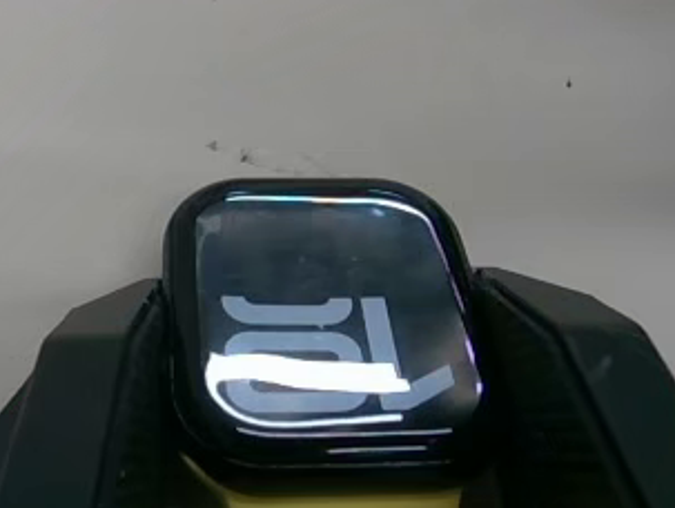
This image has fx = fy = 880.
(1) What's the depth to the point at 350,489?
Options: 4.6cm | 28.6cm | 8.4cm | 15.5cm
Solution: 8.4cm
(2) How far does the point at 379,246 lie from the point of view of this shot?
Options: 21.4cm | 9.9cm | 46.2cm | 4.6cm
Solution: 9.9cm
(3) whether the point at 350,431 is farther from the viewer than the point at 602,157
Options: No | Yes
Solution: No
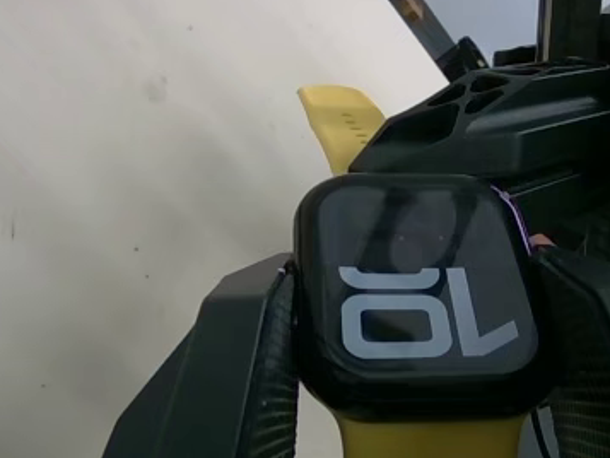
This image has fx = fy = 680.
(4) What's the depth to the point at 405,282?
Options: 6.2cm | 9.1cm
Solution: 9.1cm
(5) How far does the point at 211,233 lie from the point of view of this shot?
Options: 15.5cm | 23.1cm
Solution: 23.1cm
(6) whether the point at 552,216 is farther from the viewer than the point at 349,416
Options: No | Yes
Solution: Yes
